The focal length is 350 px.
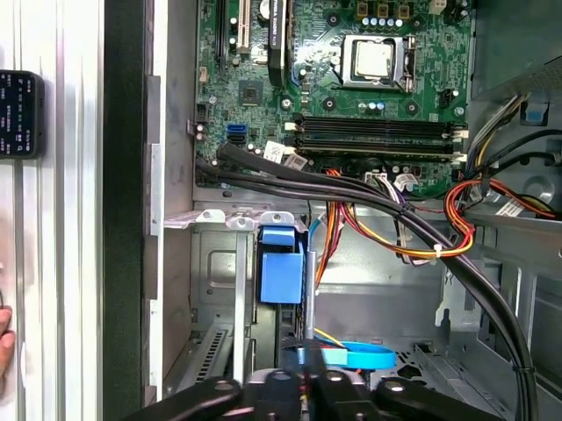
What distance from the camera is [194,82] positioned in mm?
311

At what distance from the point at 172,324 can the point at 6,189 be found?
0.22 m

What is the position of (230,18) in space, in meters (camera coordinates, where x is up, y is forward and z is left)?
(0.172, 0.302, 0.044)

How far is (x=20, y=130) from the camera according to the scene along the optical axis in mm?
316

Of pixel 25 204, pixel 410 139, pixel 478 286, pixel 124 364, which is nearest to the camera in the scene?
pixel 124 364

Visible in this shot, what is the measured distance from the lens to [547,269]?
212 millimetres

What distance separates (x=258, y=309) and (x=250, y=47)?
0.23m

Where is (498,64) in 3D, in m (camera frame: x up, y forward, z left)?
(0.124, 0.283, -0.179)

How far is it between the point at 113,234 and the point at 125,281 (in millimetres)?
23

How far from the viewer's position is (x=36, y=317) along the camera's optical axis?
13.44 inches

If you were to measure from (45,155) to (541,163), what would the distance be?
0.47m

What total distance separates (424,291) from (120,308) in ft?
0.93

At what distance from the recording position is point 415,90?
312 millimetres

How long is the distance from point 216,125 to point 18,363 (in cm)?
30.8

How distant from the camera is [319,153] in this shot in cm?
29.5

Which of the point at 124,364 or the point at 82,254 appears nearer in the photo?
the point at 124,364

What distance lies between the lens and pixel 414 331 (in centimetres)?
34.2

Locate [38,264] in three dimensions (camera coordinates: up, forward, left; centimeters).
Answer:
(-4.9, 33.8, 23.9)

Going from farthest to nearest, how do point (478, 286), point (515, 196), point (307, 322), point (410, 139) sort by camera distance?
point (410, 139)
point (515, 196)
point (478, 286)
point (307, 322)

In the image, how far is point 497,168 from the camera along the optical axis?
0.32 m

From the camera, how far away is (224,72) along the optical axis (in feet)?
1.01

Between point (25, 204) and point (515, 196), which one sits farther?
point (25, 204)

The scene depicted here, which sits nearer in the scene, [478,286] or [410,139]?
[478,286]
